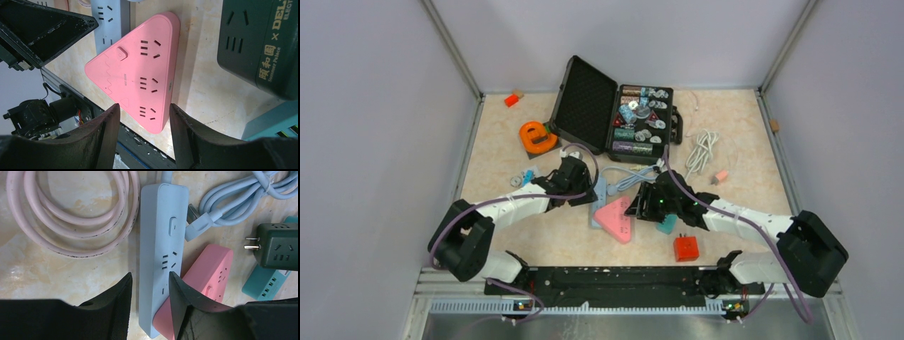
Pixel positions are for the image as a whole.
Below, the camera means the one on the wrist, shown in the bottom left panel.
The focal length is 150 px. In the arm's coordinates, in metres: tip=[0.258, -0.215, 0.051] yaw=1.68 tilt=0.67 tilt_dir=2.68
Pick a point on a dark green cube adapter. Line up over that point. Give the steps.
Dark green cube adapter: at (277, 245)
Spot straight below the gripper: (148, 271)
Gap right in the picture: about 0.176 m
Gap up in the picture: about 0.016 m
Picture right, in the arm's axes = (cos(yaw), sin(yaw)) = (cos(1.68), sin(1.68)) = (-0.109, 0.994)
Picture up, in the arm's axes = (-sin(yaw), cos(yaw)) = (-0.994, -0.109)
Move = gap right * picture right + gap up * picture up = 0.176 * (-0.109, 0.994) + 0.016 * (-0.994, -0.109) = (-0.035, 0.173) m
Goal = tip + move = (0.258, -0.215) + (-0.035, 0.173) = (0.223, -0.042) m
Length of the move = sqrt((-0.035)^2 + 0.173^2) = 0.177 m
Lined up before the move (within 0.02 m)? 0.177 >= 0.02, so no
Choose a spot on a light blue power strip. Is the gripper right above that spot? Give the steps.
Light blue power strip: at (162, 241)
Spot straight below the gripper: (148, 271)
Gap right in the picture: about 0.012 m
Gap up in the picture: about 0.032 m
Picture right, in the arm's axes = (cos(yaw), sin(yaw)) = (cos(1.68), sin(1.68)) = (-0.109, 0.994)
Picture up, in the arm's axes = (-sin(yaw), cos(yaw)) = (-0.994, -0.109)
Move = gap right * picture right + gap up * picture up = 0.012 * (-0.109, 0.994) + 0.032 * (-0.994, -0.109) = (-0.033, 0.008) m
Goal = tip + move = (0.258, -0.215) + (-0.033, 0.008) = (0.225, -0.207) m
Length of the move = sqrt((-0.033)^2 + 0.008^2) = 0.034 m
Lined up (within 0.02 m)? 0.034 >= 0.02, so no
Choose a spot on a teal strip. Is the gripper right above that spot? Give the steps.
Teal strip: at (265, 283)
Spot straight below the gripper: (148, 271)
Gap right in the picture: about 0.216 m
Gap up in the picture: about -0.061 m
Picture right, in the arm's axes = (cos(yaw), sin(yaw)) = (cos(1.68), sin(1.68)) = (-0.109, 0.994)
Picture up, in the arm's axes = (-sin(yaw), cos(yaw)) = (-0.994, -0.109)
Move = gap right * picture right + gap up * picture up = 0.216 * (-0.109, 0.994) + (-0.061) * (-0.994, -0.109) = (0.037, 0.221) m
Goal = tip + move = (0.258, -0.215) + (0.037, 0.221) = (0.295, 0.006) m
Length of the move = sqrt(0.037^2 + 0.221^2) = 0.224 m
Lined up (within 0.02 m)? 0.224 >= 0.02, so no
